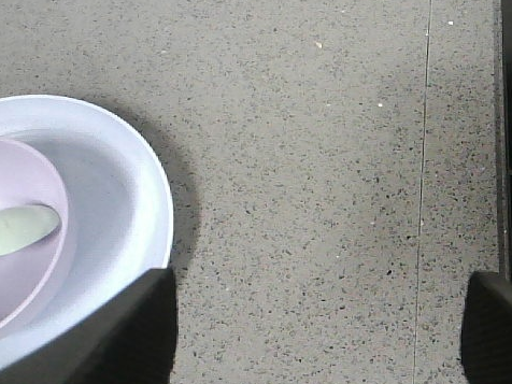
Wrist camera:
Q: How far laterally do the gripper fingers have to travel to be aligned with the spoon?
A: Left 7.7 inches.
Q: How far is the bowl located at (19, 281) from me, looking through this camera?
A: Around 13.7 inches.
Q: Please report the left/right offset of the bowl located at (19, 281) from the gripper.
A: Left 7.7 inches.
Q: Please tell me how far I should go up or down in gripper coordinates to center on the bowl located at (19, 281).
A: Down 4.6 inches.
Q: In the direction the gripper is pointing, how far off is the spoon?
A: Around 8.0 inches.
